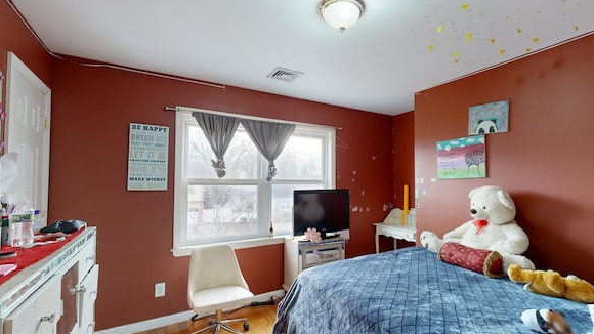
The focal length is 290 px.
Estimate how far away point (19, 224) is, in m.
1.171
